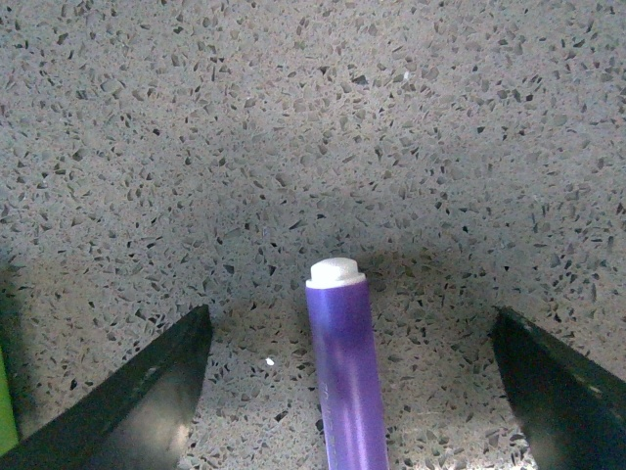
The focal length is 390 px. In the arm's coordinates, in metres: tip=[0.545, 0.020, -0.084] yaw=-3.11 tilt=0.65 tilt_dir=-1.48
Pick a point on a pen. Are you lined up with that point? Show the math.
Pen: at (344, 368)
Where the gripper would land if it went straight down: (346, 322)
Error right in the picture ≈ -0.001 m
Error up in the picture ≈ -0.010 m
Picture right, in the arm's axes = (cos(yaw), sin(yaw)) = (cos(-3.11), sin(-3.11)) = (-1.000, -0.032)
Picture up, in the arm's axes = (-sin(yaw), cos(yaw)) = (0.032, -1.000)
Move = error right · picture right + error up · picture up = -0.001 · (-1.000, -0.032) + (-0.010) · (0.032, -1.000) = (0.001, 0.010) m
Goal = tip + move = (0.545, 0.020) + (0.001, 0.010) = (0.546, 0.030) m
Distance to move = √(0.001² + 0.010²) = 0.010 m
Lined up (within 0.02 m)? 0.010 < 0.02, so yes
